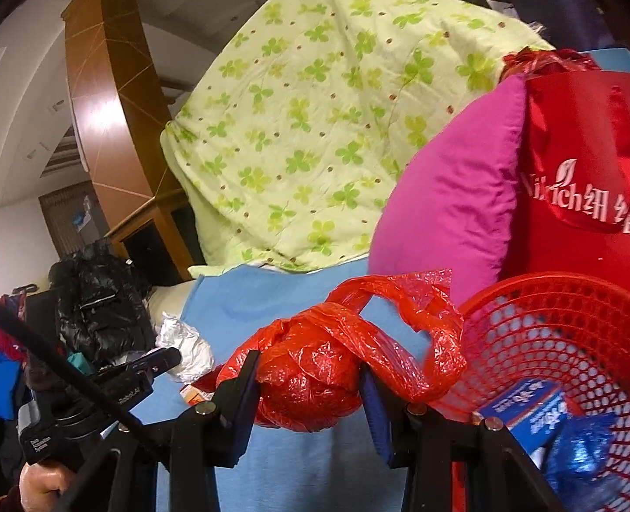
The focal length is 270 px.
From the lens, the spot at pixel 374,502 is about 6.7 inches away.
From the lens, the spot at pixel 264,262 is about 32.8 inches away.
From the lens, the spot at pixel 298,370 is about 3.9 inches away.
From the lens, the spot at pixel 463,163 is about 12.0 inches away.
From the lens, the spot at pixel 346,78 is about 34.5 inches away.
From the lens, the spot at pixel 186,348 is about 8.8 inches away.
